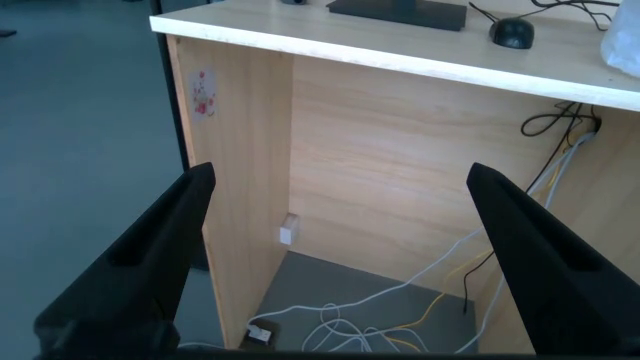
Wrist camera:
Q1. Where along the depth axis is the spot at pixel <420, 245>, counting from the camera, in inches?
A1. 42.5 inches

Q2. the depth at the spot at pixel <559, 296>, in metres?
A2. 0.078 metres

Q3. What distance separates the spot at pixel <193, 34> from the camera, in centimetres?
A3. 42.1 centimetres

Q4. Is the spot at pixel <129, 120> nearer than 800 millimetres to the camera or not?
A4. no

